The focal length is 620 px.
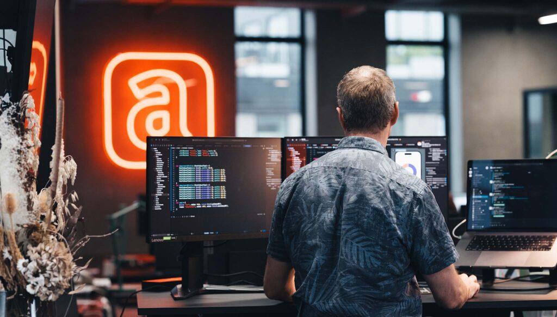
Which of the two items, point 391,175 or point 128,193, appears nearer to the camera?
point 391,175

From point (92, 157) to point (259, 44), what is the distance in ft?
7.83

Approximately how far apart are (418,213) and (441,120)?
6725mm

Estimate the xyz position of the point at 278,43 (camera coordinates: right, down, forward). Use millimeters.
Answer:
(-3, -1415, 7613)

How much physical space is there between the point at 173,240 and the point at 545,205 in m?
1.51

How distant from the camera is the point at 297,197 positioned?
1764 mm

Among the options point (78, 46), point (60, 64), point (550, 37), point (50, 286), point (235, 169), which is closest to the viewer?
point (50, 286)

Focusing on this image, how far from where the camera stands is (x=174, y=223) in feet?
7.66

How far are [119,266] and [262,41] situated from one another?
11.1ft

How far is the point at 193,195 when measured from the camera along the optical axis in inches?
93.4

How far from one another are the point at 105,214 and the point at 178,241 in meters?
4.78

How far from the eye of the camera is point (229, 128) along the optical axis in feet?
23.2

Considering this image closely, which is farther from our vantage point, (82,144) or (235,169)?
(82,144)

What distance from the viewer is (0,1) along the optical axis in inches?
81.2

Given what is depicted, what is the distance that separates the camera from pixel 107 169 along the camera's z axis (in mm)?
6828

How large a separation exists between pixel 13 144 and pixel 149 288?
3.11 feet

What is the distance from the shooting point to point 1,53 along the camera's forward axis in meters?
2.03

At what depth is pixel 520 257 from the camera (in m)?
2.50

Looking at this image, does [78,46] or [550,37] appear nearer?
[78,46]

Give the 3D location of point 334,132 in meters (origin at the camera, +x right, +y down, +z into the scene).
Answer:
(0.66, -0.31, 7.34)

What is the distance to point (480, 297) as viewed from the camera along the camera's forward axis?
2.25m

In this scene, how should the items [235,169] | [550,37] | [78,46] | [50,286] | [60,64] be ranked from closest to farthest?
[50,286]
[235,169]
[60,64]
[78,46]
[550,37]

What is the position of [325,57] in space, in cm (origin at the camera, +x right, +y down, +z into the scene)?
(55, -120, 735)
